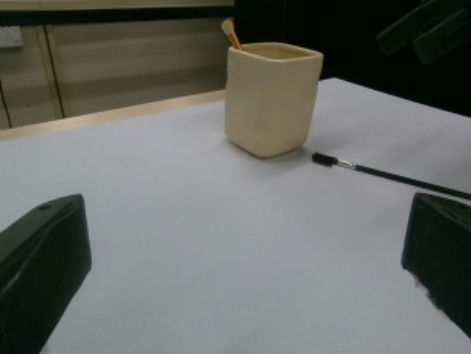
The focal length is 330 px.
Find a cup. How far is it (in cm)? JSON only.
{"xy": [272, 69], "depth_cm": 31.9}
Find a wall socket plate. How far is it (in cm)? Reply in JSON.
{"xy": [3, 36], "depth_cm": 119.8}
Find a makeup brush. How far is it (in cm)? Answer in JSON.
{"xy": [227, 25], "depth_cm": 35.3}
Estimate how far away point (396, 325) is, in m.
0.203
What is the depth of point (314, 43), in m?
1.251
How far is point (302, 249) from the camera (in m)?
0.257
